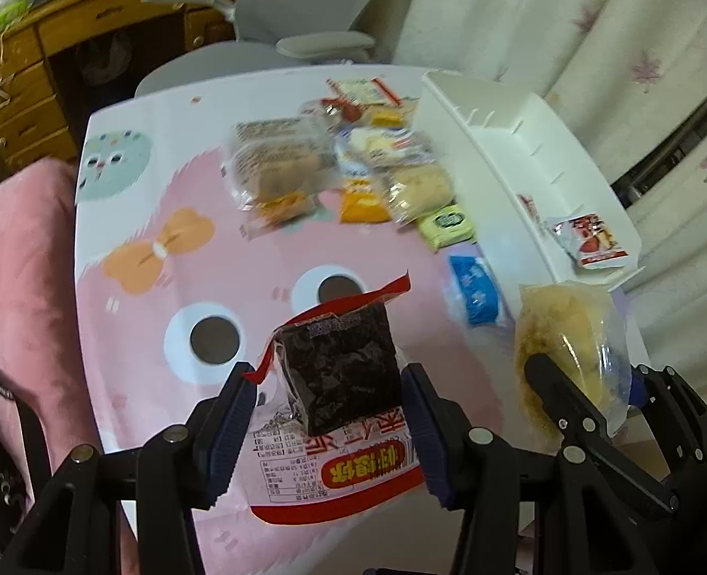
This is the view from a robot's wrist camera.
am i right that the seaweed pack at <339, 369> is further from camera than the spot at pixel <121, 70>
No.
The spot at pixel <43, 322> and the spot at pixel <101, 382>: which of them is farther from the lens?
The spot at pixel <43, 322>.
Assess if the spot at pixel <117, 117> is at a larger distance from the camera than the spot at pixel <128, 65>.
No.
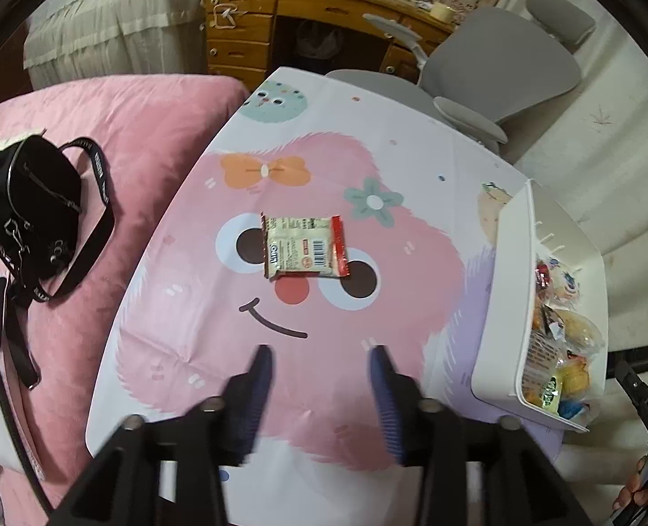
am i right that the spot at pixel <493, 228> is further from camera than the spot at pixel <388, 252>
Yes.
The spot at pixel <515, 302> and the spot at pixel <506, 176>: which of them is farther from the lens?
The spot at pixel <506, 176>.
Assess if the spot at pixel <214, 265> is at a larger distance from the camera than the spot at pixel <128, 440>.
Yes.
